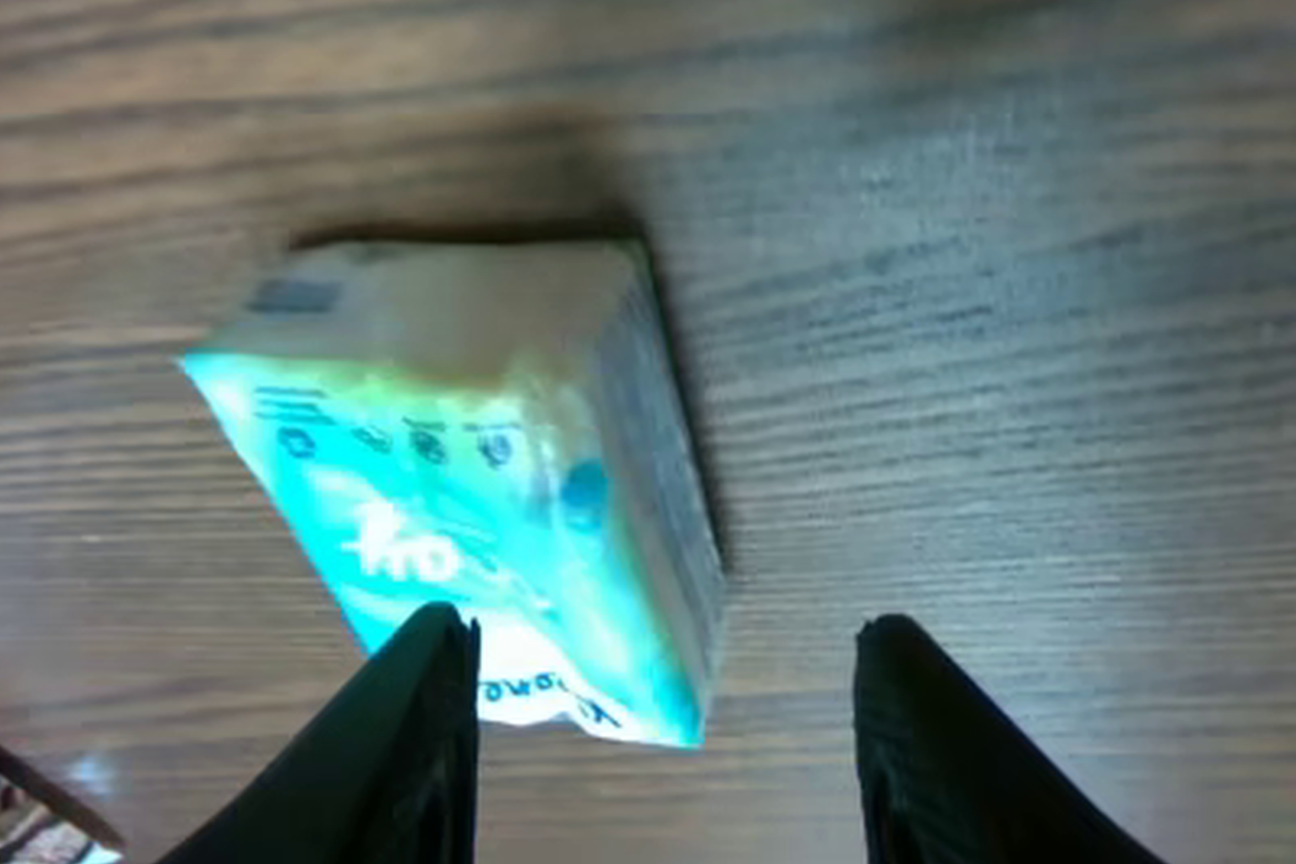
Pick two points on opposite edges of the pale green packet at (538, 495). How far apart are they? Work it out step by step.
Actual size ≈ 5.6 cm
Opposite edges: (271, 495), (699, 495)
Size in pixels = 699 - 271 = 428 px
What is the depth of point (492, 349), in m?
0.114
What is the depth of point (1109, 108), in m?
0.108
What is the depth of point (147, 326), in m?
0.155
